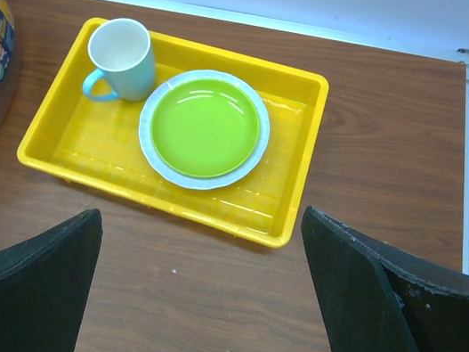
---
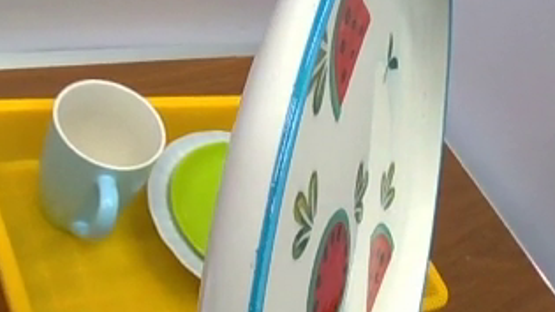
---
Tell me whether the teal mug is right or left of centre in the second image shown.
left
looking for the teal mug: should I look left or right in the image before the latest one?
left
